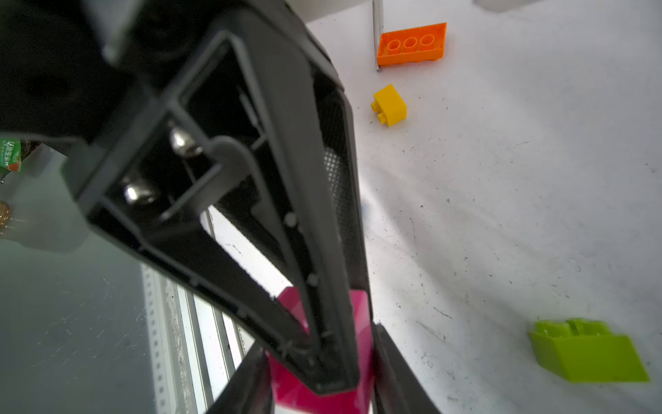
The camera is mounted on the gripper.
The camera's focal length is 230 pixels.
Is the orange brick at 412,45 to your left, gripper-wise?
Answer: No
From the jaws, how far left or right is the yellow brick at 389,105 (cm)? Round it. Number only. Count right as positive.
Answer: 6
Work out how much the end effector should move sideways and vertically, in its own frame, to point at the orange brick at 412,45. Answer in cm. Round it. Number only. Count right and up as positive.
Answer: [9, 12]
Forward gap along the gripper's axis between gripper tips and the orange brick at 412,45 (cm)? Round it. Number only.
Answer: 23
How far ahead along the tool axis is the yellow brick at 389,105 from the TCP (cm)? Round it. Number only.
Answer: 18
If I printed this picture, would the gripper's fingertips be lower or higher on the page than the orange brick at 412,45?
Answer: Lower
